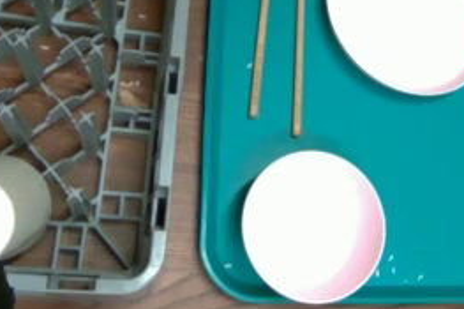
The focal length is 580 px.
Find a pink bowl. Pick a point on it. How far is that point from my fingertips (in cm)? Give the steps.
Where the fingertips would meet: pixel (281, 289), depth ~ 9.5 cm
Pink bowl: pixel (314, 226), depth ~ 48.1 cm
Forward = object depth - fingertip depth = 48.1 - 9.5 = 38.6 cm
Right of the fingertips ~ 2.4 cm
Down from the fingertips ~ 8.4 cm
Total distance = sqrt(forward**2 + right**2 + down**2) = sqrt(38.6**2 + 2.4**2 + 8.4**2) = 39.6 cm
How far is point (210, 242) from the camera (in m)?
0.47
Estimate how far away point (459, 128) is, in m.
0.58
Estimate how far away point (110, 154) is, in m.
0.47
